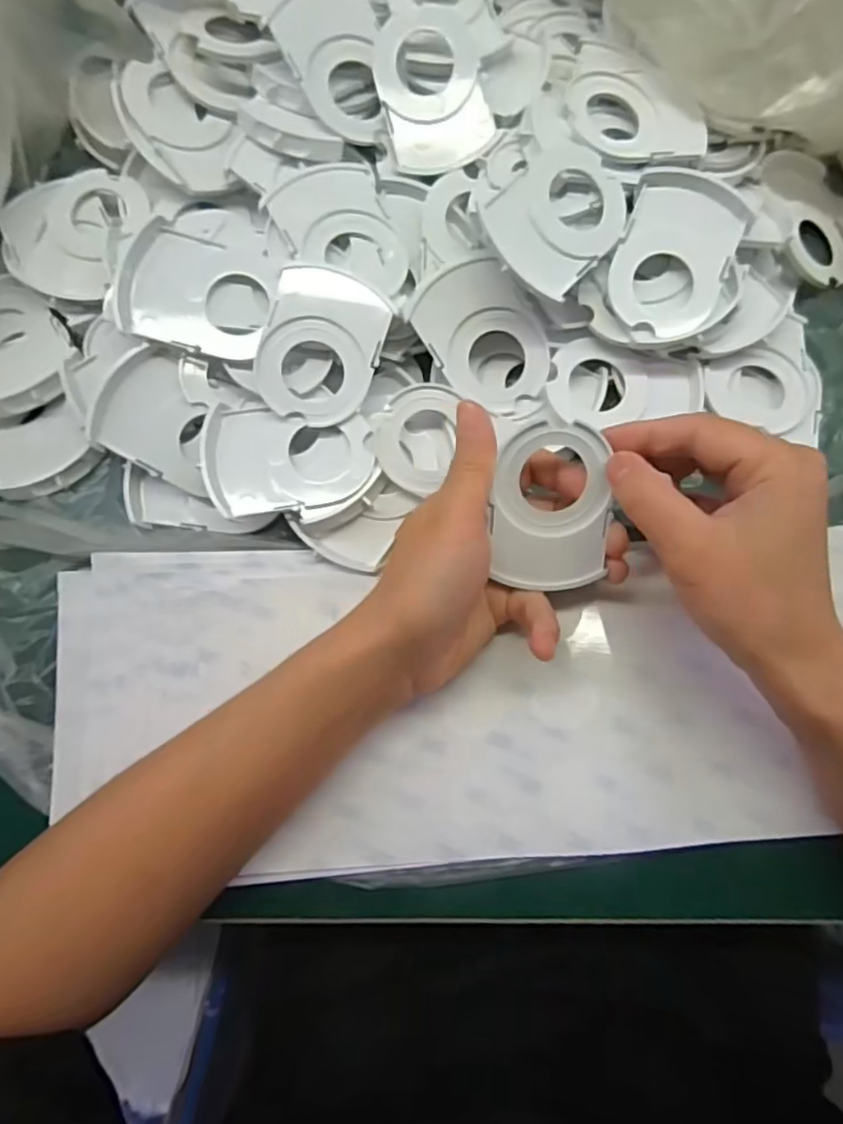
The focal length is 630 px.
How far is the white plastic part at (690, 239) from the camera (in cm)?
30.9
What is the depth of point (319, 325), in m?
0.30
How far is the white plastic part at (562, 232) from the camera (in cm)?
30.1
